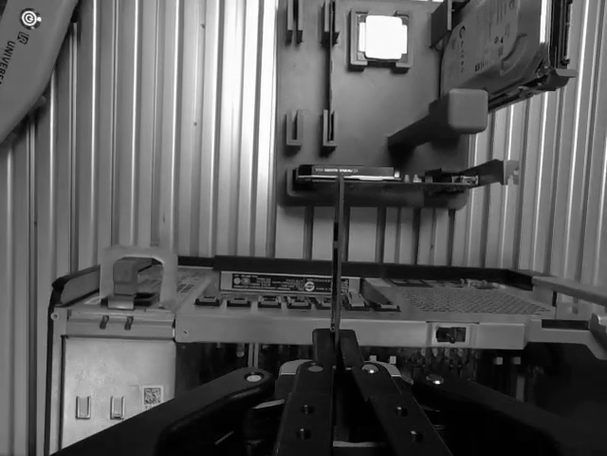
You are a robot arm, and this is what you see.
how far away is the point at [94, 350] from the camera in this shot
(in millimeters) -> 222 millimetres
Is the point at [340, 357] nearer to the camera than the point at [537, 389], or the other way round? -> the point at [340, 357]
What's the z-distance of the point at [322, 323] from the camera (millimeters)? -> 232 millimetres
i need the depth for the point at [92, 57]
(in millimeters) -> 368 millimetres
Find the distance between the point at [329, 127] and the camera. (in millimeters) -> 372 millimetres
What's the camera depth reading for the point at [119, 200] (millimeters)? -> 376 millimetres
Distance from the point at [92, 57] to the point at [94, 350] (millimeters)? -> 298 millimetres
